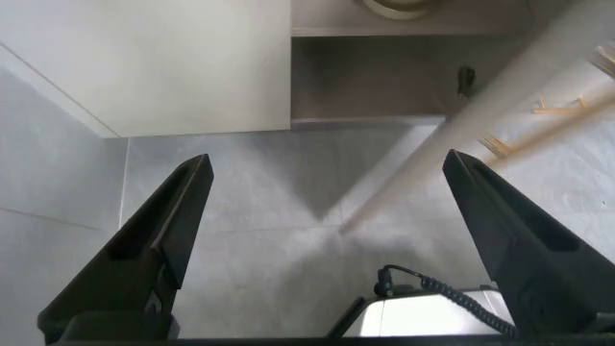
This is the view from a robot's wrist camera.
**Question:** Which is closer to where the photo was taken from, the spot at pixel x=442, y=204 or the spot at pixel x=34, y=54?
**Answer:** The spot at pixel x=34, y=54, it seems.

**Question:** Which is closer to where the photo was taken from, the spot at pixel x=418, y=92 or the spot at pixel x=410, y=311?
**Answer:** The spot at pixel x=410, y=311, it seems.

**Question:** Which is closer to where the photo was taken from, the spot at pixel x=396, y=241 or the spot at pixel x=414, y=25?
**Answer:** The spot at pixel x=414, y=25, it seems.

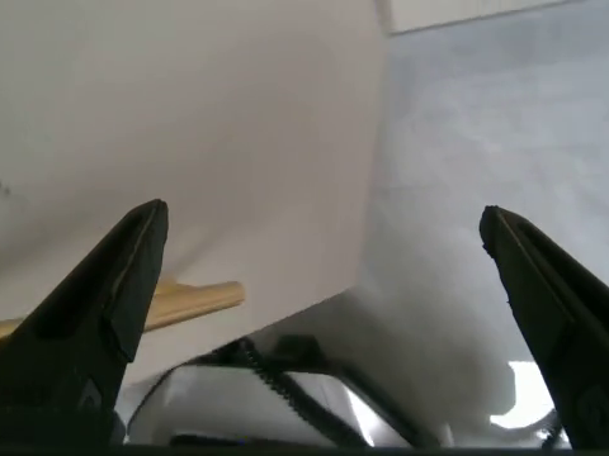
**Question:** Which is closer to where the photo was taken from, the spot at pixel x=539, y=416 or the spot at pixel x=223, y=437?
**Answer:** The spot at pixel x=223, y=437, it seems.

